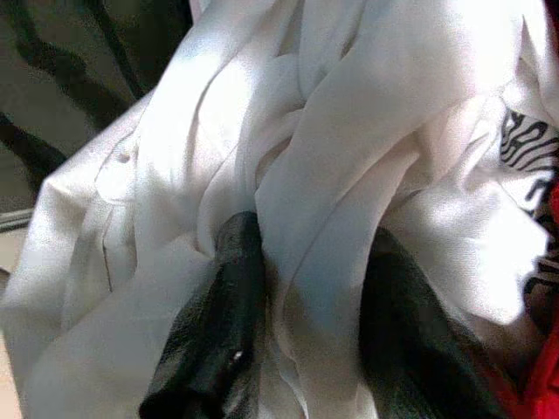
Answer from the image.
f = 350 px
> What's the depth to the spot at (500,257)?
A: 0.140 m
B: 0.054 m
C: 0.087 m
D: 0.225 m
C: 0.087 m
> Estimate depth: the spot at (374,162).
A: 0.041 m
B: 0.124 m
C: 0.216 m
D: 0.072 m
D: 0.072 m
> Distance of the spot at (279,241) from the lens?
A: 0.117 m
B: 0.078 m
B: 0.078 m
> Determine whether the spot at (527,100) is positioned farther from the camera than the spot at (452,28).
A: Yes
B: No
A: Yes
> At what distance from the camera does the spot at (342,335) appear?
A: 0.071 m
B: 0.104 m
A: 0.071 m
